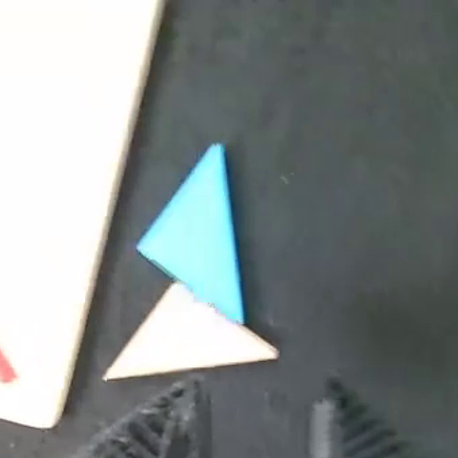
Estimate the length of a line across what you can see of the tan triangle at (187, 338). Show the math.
Real size: about 2.5 cm
Endpoints: (180, 282), (191, 369)
Size in the image = sqrt((191 - 180)^2 + (369 - 282)^2) = 88 px
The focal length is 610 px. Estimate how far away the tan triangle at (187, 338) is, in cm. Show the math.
Distance = focal length * real size / size in the image = 610 * 2.5 / 88 = 17.3 cm
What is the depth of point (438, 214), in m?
0.174
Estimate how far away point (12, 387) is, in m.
0.175
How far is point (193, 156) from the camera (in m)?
0.168
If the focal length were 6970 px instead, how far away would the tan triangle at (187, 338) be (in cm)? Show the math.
Distance = focal length * real size / size in the image = 6970 * 2.5 / 88 = 198.0 cm
